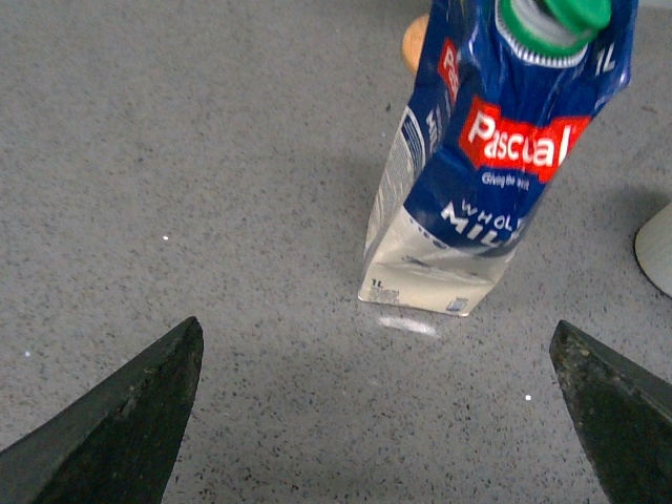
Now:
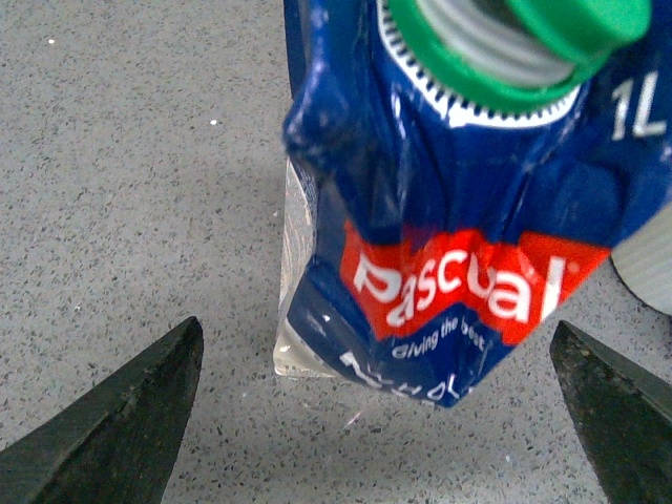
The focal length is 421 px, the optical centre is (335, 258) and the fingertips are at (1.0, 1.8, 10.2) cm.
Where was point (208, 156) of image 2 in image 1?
[317, 144]
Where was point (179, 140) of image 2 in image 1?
[296, 131]
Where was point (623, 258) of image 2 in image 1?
[644, 253]
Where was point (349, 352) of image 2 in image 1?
[449, 204]
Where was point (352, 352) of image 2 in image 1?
[452, 202]
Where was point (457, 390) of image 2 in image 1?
[511, 224]
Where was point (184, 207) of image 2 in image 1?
[297, 177]
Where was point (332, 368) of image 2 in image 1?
[429, 236]
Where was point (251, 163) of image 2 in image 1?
[349, 152]
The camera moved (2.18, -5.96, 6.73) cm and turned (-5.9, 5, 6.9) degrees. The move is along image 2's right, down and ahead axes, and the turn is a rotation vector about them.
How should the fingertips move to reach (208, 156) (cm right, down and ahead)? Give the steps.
Match in image 1: (317, 144)
Lens distortion: small
With the camera's turn undone = (317, 144) rotated by (5.9, -5, -6.9) degrees = (262, 100)
Parallax in y = 100 - 156 = -56 px
Pixels from centre = 100 - 258 = -158 px
Depth = (focal length * move down - pixels from centre * move ahead) / parallax = (421 * (-5.96) - (-158) * 6.73) / (-56) = (-2509.16 - (-1063.34)) / (-56) = -1445.82 / (-56) = 25.8 cm
Right of the camera = (x - centre x) * depth / focal length = (208 - 335) * 25.8 / 421 = -7.8 cm
Down from the camera = (y - centre y) * depth / focal length = (156 - 258) * 25.8 / 421 = -6.3 cm
From the fingertips = (right, down, depth) - fingertips = (-7.8, -6.3, 25.8) - (1.0, 1.8, 10.2) = (-8.8, -8.1, 15.6) cm
Between the fingers? no
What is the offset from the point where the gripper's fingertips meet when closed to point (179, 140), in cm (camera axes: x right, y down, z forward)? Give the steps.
Match in image 1: (296, 131)
Lens distortion: small
With the camera's turn undone = (296, 131) rotated by (5.9, -5, -6.9) degrees = (238, 88)
Parallax in x = 238 - 179 = 59 px
Pixels from centre = 238 - 335 = -97 px
Depth = (focal length * move right - pixels from centre * move ahead) / parallax = (421 * 2.18 - (-97) * 6.73) / 59 = (917.78 - (-652.81)) / 59 = 1570.59 / 59 = 26.6 cm
Right of the camera ≈ -10.0 cm
Down from the camera ≈ -7.5 cm
From the fingertips = (right, down, depth) - fingertips = (-10.0, -7.5, 26.6) - (1.0, 1.8, 10.2) = (-11.0, -9.3, 16.4) cm
Between the fingers? no
